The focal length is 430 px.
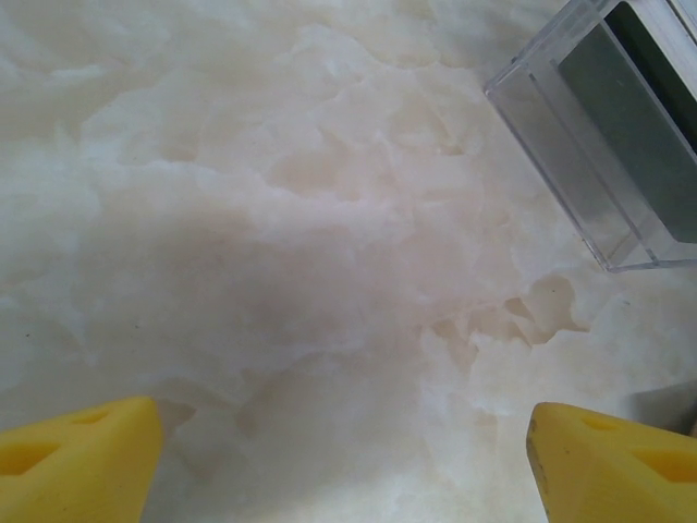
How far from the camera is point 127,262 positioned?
12.5 cm

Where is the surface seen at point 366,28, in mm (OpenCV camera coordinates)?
(11, -100, 181)

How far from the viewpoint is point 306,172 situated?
0.505 ft

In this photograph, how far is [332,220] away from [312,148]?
0.028 meters

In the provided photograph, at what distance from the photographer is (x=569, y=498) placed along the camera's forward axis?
0.257ft

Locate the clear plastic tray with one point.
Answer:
(545, 120)

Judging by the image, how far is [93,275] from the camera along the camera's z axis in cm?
12.1

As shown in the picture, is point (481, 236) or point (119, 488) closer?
point (119, 488)

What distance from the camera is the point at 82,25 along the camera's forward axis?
137 millimetres

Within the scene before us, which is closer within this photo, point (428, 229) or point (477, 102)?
point (428, 229)

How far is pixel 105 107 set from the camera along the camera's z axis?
0.134m

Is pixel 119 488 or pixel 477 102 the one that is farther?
pixel 477 102

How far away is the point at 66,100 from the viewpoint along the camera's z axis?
0.426 ft

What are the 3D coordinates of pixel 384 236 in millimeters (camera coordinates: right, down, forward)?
(16, -10, 159)

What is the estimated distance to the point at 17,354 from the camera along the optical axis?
0.363 feet

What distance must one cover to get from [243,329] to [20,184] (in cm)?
7.5

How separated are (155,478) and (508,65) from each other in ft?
0.733

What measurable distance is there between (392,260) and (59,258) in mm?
106
